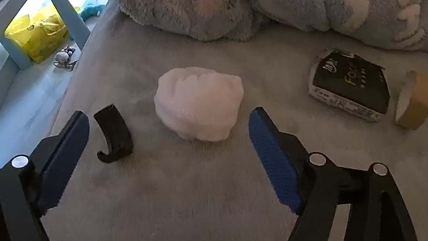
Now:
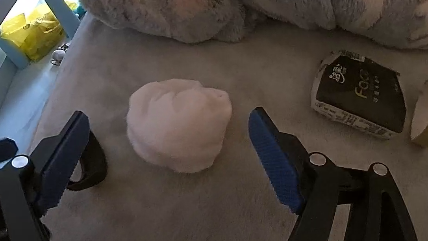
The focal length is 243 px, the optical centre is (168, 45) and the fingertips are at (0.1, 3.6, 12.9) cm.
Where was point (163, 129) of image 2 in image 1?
[189, 104]
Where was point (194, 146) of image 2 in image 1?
[215, 116]
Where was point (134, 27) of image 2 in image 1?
[157, 23]
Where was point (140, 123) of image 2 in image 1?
[168, 99]
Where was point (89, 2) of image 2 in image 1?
out of view
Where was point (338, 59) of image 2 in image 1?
[330, 55]
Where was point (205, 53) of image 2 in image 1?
[217, 49]
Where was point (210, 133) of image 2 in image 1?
[228, 106]
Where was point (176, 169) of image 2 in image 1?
[199, 137]
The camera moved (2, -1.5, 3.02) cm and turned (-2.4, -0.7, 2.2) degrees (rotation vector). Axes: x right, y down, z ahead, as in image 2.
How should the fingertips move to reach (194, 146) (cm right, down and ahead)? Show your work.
Match in image 1: (215, 116)
Lens distortion: small
Without the rotation = (215, 116) rotated by (2.4, 0.7, -2.2) degrees = (220, 103)
Disparity in y = 103 - 146 = -43 px
Pixels from centre = 103 - 45 = 58 px
Depth = (focal length * move down - pixels from centre * move ahead) / disparity = (243 * (-1.5) - 58 * 3.02) / (-43) = (-364.5 - 175.16) / (-43) = -539.66 / (-43) = 12.6 cm
Right of the camera: about 1.5 cm
Down from the camera: about 5.5 cm
Offset = (right, down, depth) - fingertips = (1.5, 5.5, 12.6) - (0.1, 3.6, 12.9) = (1.4, 1.9, -0.3) cm
Is that point where the fingertips would close? maybe
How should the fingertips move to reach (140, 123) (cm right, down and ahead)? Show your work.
Match in image 1: (168, 99)
Lens distortion: small
Without the rotation = (168, 99) rotated by (2.4, 0.7, -2.2) degrees = (173, 88)
Disparity in y = 88 - 123 = -35 px
Pixels from centre = 88 - 45 = 43 px
Depth = (focal length * move down - pixels from centre * move ahead) / disparity = (243 * (-1.5) - 43 * 3.02) / (-35) = (-364.5 - 129.86) / (-35) = -494.36 / (-35) = 14.1 cm
Right of the camera: about -1.7 cm
Down from the camera: about 4.7 cm
Offset = (right, down, depth) - fingertips = (-1.7, 4.7, 14.1) - (0.1, 3.6, 12.9) = (-1.8, 1.1, 1.2) cm
Is that point where the fingertips would close? maybe
